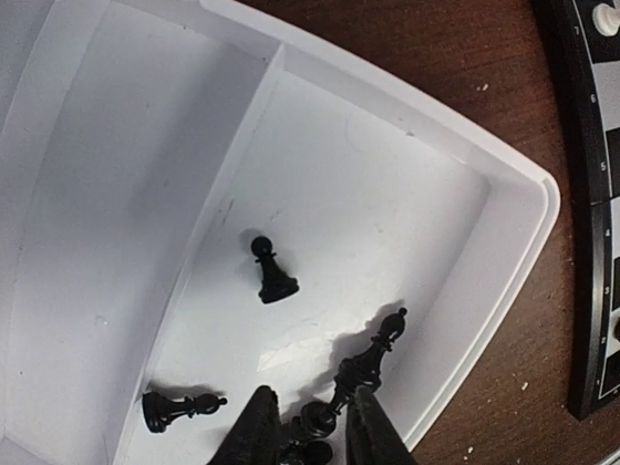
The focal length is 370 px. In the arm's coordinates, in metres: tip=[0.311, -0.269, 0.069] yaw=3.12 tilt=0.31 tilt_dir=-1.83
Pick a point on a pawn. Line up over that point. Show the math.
Pawn: pixel (278, 285)
Where the gripper would land: (302, 322)
Offset right in the image ≈ -0.009 m
Offset up in the image ≈ 0.019 m
Image right, in the arm's axes = (cos(yaw), sin(yaw)) = (cos(3.12), sin(3.12)) = (-1.000, 0.022)
Image up, in the arm's axes = (-sin(yaw), cos(yaw)) = (-0.022, -1.000)
Move = offset right × image right + offset up × image up = -0.009 × (-1.000, 0.022) + 0.019 × (-0.022, -1.000) = (0.009, -0.019) m
Goal = tip + move = (0.311, -0.269) + (0.009, -0.019) = (0.320, -0.288) m
Length of the move = √(0.009² + (-0.019)²) = 0.021 m
Lined up before moving (within 0.02 m)? 0.021 ≥ 0.02, so no
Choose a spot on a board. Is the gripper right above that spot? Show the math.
Board: pixel (602, 74)
Where the gripper would land: (302, 322)
Offset right in the image ≈ 0.139 m
Offset up in the image ≈ 0.110 m
Image right, in the arm's axes = (cos(yaw), sin(yaw)) = (cos(3.12), sin(3.12)) = (-1.000, 0.022)
Image up, in the arm's axes = (-sin(yaw), cos(yaw)) = (-0.022, -1.000)
Move = offset right × image right + offset up × image up = 0.139 × (-1.000, 0.022) + 0.110 × (-0.022, -1.000) = (-0.141, -0.107) m
Goal = tip + move = (0.311, -0.269) + (-0.141, -0.107) = (0.170, -0.376) m
Length of the move = √((-0.141)² + (-0.107)²) = 0.177 m
Lined up (within 0.02 m)? 0.177 ≥ 0.02, so no
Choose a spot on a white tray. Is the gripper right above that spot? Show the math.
White tray: pixel (140, 122)
Where the gripper would land: (302, 322)
Offset right in the image ≈ -0.063 m
Offset up in the image ≈ 0.081 m
Image right, in the arm's axes = (cos(yaw), sin(yaw)) = (cos(3.12), sin(3.12)) = (-1.000, 0.022)
Image up, in the arm's axes = (-sin(yaw), cos(yaw)) = (-0.022, -1.000)
Move = offset right × image right + offset up × image up = -0.063 × (-1.000, 0.022) + 0.081 × (-0.022, -1.000) = (0.061, -0.082) m
Goal = tip + move = (0.311, -0.269) + (0.061, -0.082) = (0.372, -0.351) m
Length of the move = √(0.061² + (-0.082)²) = 0.102 m
Lined up (within 0.02 m)? 0.102 ≥ 0.02, so no
